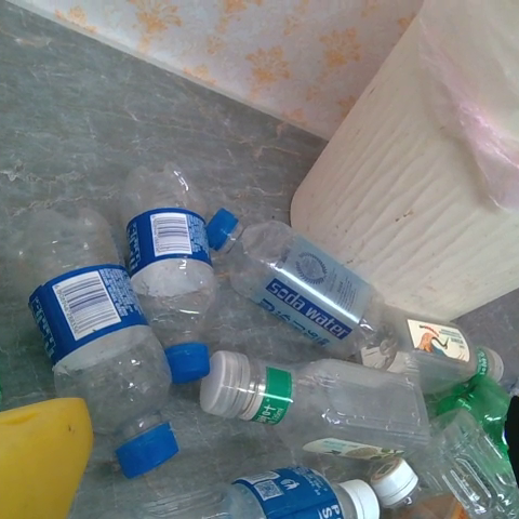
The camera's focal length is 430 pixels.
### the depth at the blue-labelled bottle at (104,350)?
about 222 millimeters

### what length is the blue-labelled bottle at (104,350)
about 150 millimeters

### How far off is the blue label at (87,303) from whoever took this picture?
about 226 millimeters

